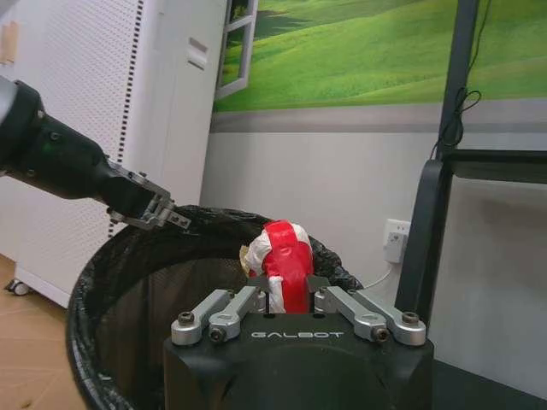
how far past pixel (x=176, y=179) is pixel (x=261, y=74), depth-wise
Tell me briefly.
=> Pixel (x=261, y=74) is more remote from the camera than pixel (x=176, y=179) by 11.3 in.
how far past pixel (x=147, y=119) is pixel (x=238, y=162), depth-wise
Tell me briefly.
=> Pixel (x=238, y=162) is more remote from the camera than pixel (x=147, y=119) by 17.4 in.
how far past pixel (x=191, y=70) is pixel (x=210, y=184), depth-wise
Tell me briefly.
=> Pixel (x=210, y=184) is more remote from the camera than pixel (x=191, y=70) by 16.6 in.
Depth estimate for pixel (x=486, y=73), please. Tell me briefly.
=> The distance between the lens and pixel (x=486, y=73) is 33.4 in.
